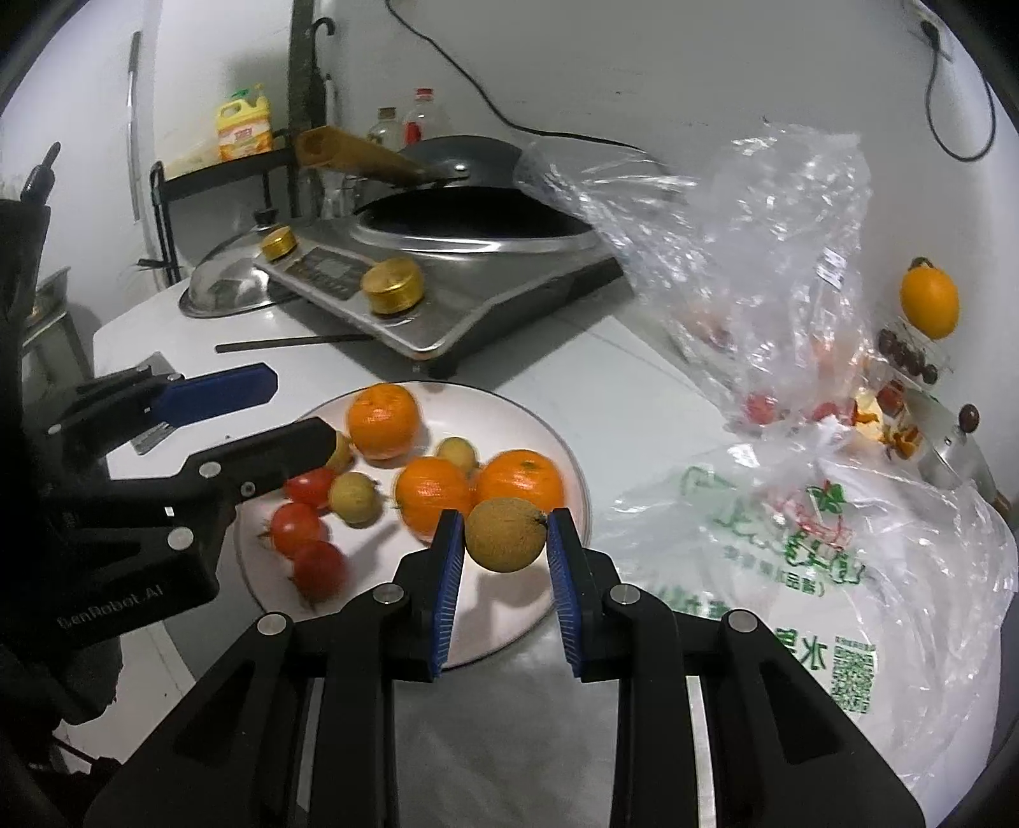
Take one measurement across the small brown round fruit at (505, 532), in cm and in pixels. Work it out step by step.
Real size ≈ 2.3 cm
Edges: (505, 497), (505, 572)
Size in the image = 572 − 497 = 75 px
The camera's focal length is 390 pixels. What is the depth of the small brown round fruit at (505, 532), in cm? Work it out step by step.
Distance from the camera = focal length × real size ÷ size in the image = 390 × 2.3 ÷ 75 = 12.0 cm
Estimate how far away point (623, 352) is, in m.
0.36
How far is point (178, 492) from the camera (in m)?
0.07
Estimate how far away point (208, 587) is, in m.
0.07
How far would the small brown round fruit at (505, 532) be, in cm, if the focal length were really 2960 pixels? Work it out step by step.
Distance from the camera = focal length × real size ÷ size in the image = 2960 × 2.3 ÷ 75 = 90.8 cm
